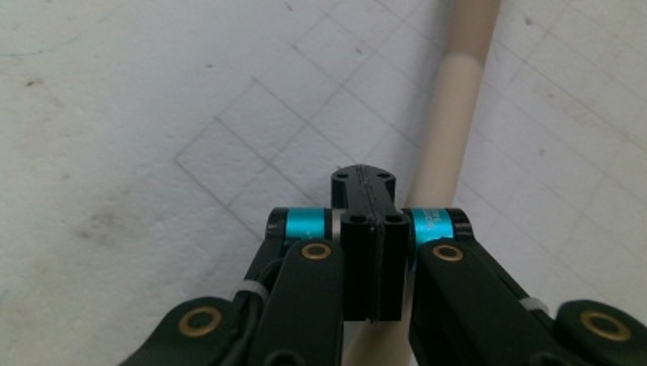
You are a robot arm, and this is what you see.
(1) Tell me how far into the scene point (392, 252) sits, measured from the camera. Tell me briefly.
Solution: Looks like 0.075 meters.
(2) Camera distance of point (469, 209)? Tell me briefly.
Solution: Close to 0.116 meters.
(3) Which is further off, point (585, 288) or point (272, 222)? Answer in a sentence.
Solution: I'd go with point (585, 288).
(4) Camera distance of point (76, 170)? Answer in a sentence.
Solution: I'd say 0.107 meters.
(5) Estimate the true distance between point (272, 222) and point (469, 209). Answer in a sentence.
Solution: It's about 0.070 meters.
